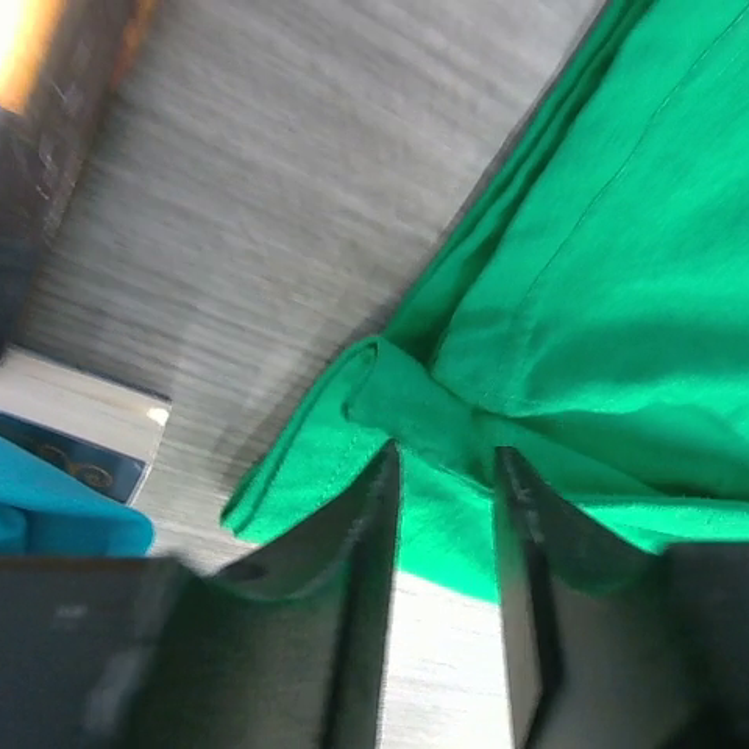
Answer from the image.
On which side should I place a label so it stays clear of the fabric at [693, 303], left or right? left
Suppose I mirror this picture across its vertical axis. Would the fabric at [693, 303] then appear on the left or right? left
